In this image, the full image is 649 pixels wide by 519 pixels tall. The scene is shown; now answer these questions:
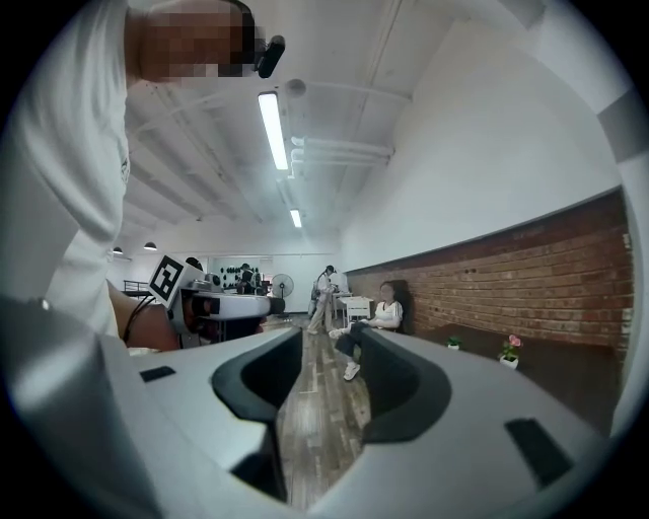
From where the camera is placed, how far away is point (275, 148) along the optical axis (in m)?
1.677

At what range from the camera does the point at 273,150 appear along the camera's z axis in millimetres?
1705

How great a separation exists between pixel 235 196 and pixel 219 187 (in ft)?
1.718

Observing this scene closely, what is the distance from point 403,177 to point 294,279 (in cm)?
450.6

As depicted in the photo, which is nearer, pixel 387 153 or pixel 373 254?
pixel 387 153

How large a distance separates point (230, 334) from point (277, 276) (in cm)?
516.4

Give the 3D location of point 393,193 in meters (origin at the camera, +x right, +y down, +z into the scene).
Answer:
(0.853, -0.821, 1.830)

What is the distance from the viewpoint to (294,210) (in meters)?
3.564

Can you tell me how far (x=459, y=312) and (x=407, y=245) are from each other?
0.887m

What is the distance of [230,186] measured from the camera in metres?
3.085

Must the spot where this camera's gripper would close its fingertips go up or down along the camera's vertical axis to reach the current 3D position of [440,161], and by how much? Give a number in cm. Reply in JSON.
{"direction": "up", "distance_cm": 84.5}

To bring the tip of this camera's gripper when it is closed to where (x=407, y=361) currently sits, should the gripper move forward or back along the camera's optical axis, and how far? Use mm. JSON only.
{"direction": "back", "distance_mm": 54}

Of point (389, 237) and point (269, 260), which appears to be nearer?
point (389, 237)

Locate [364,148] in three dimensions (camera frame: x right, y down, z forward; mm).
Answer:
(449, -1351, 1666)

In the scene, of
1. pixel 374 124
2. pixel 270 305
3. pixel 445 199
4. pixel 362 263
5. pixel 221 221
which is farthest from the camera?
pixel 221 221

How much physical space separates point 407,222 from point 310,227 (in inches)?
163.76

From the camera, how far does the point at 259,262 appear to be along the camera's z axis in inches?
200.58

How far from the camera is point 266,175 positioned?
295.8 cm

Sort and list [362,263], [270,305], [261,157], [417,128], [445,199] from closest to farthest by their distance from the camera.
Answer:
[270,305] < [445,199] < [417,128] < [261,157] < [362,263]

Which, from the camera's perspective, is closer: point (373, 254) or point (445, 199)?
point (445, 199)

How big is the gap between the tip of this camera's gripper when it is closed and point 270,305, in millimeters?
95

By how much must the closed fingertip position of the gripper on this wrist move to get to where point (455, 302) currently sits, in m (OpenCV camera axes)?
(1.109, 0.356, 0.962)

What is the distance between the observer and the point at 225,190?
3.251 m

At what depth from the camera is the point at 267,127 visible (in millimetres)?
1337

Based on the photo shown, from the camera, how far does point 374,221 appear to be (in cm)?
251.5

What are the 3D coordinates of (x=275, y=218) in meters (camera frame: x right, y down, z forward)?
(-1.901, -1.324, 5.169)

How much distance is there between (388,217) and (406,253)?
0.635 meters
